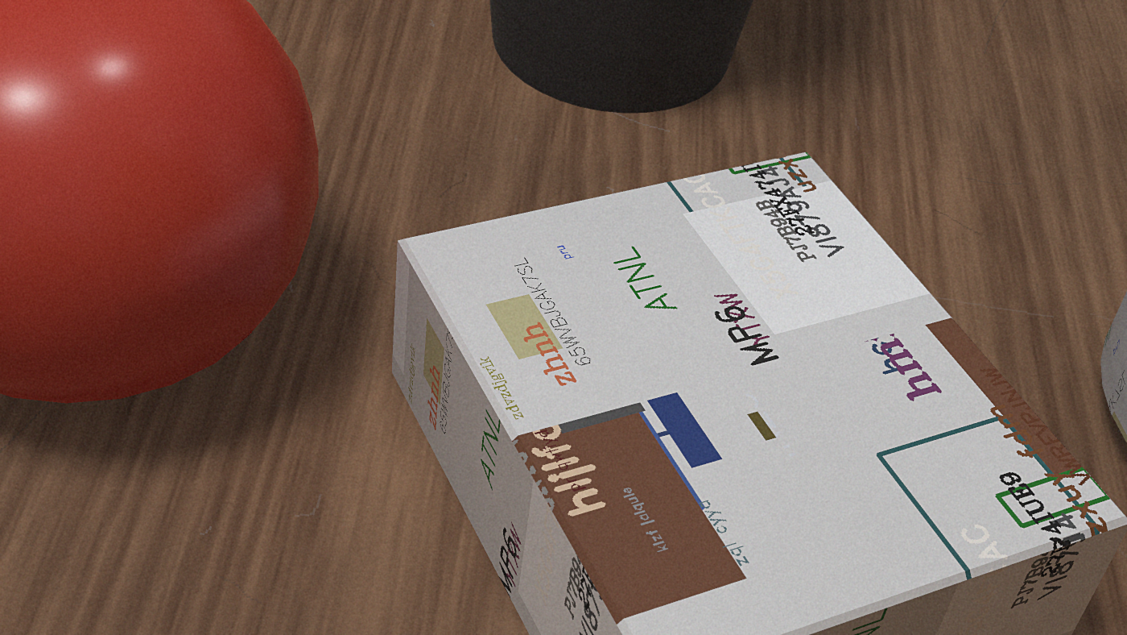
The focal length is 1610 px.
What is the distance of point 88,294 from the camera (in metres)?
0.207

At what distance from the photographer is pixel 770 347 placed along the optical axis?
22.6 centimetres

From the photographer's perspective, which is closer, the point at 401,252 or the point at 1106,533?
the point at 1106,533

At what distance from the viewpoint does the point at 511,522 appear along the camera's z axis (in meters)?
0.217

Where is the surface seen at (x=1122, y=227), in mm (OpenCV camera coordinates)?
(105, -17, 303)

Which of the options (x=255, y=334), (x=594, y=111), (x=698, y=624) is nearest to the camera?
(x=698, y=624)

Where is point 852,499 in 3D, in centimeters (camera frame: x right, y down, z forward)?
(3.7, 2.3, 20.7)

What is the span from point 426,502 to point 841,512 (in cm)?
6.4

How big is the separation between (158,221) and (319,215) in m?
0.075

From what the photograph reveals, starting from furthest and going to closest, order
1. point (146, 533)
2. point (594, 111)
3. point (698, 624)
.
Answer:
point (594, 111)
point (146, 533)
point (698, 624)

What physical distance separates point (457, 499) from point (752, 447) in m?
0.049

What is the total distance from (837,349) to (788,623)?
4.9 centimetres

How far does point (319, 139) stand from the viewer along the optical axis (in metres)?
0.297

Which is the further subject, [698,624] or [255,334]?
[255,334]

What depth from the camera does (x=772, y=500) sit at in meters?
0.205

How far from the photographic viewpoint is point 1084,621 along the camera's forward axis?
23.3 centimetres

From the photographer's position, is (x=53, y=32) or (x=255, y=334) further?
(x=255, y=334)

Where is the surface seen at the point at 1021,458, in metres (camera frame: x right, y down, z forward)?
(0.061, 0.019, 0.215)

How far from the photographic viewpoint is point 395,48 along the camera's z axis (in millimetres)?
321

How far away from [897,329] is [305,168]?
88 mm

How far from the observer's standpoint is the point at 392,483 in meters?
0.239

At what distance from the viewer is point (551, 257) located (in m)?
0.235

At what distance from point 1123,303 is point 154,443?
155 mm
